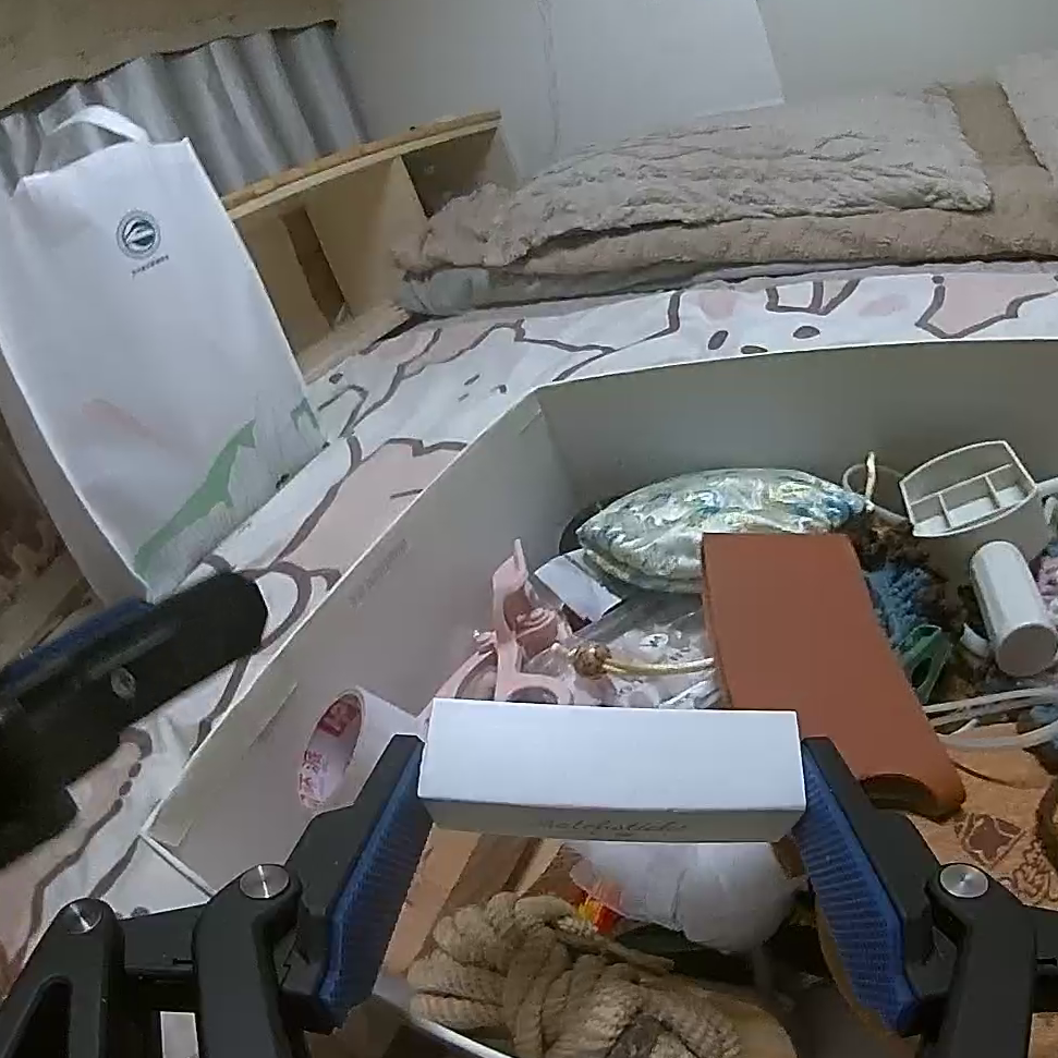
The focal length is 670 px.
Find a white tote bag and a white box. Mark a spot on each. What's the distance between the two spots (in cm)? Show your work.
White tote bag: pixel (126, 330), depth ≈ 40.5 cm
White box: pixel (501, 768), depth ≈ 10.4 cm
Offset across the image ≈ 43.4 cm
Depth offset = 40.5 − 10.4 = 30.1 cm
Distance = √(offset across the image² + depth offset²) = √(43.4² + 30.1²) = 52.8 cm
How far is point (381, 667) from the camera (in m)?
0.228
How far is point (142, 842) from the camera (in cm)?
27.6
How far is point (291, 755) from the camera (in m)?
0.191
